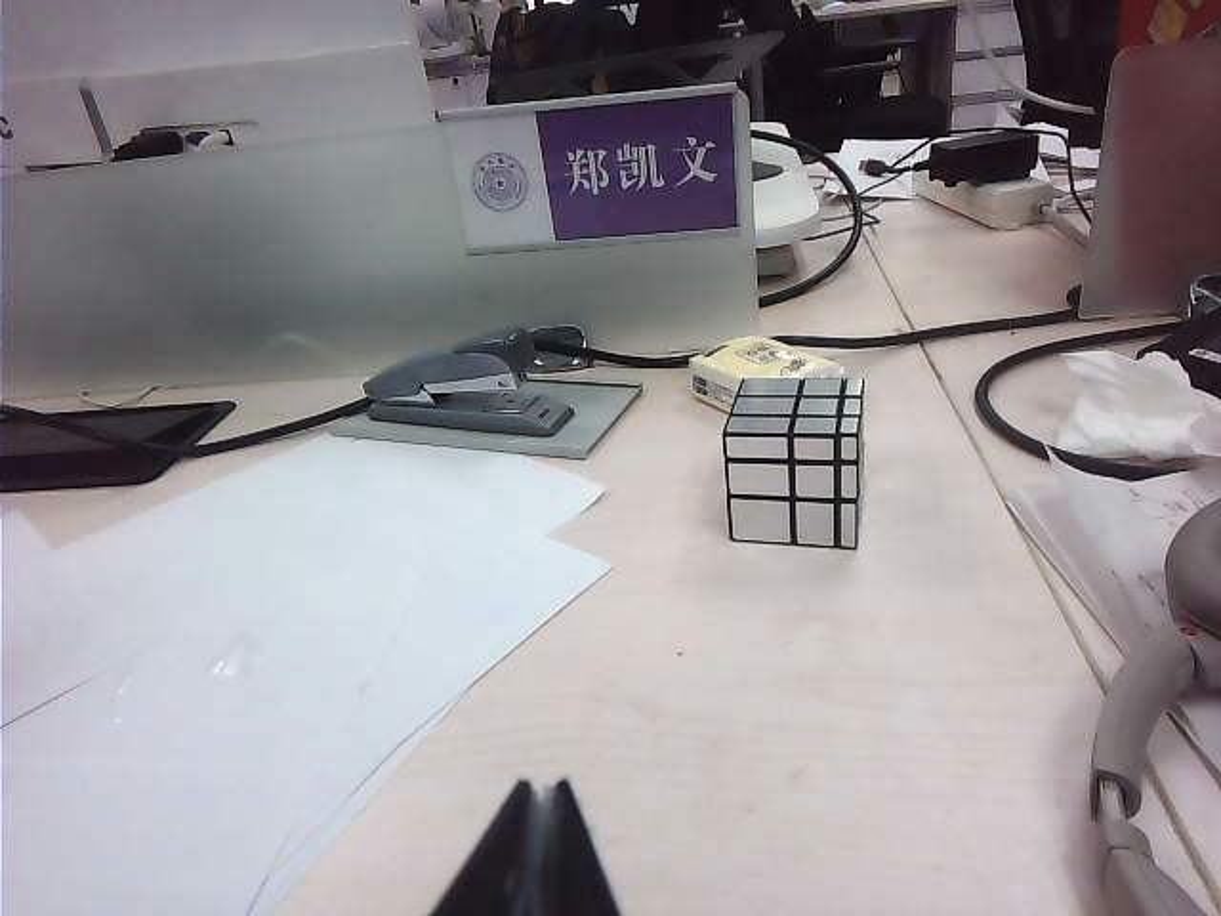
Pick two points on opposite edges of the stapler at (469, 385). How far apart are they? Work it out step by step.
Actual size ≈ 5.5 cm
Edge pixels: (467, 428), (473, 339)
Size in pixels = √((473 - 467)² + (428 - 339)²) = 89 px
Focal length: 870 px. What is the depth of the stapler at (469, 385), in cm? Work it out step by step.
Depth = focal length · actual size / size in pixels = 870 · 5.5 / 89 = 53.8 cm
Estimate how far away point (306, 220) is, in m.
0.59
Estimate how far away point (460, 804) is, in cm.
28.9
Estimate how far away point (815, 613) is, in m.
0.35
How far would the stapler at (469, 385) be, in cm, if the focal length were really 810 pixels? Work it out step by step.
Depth = focal length · actual size / size in pixels = 810 · 5.5 / 89 = 50.1 cm
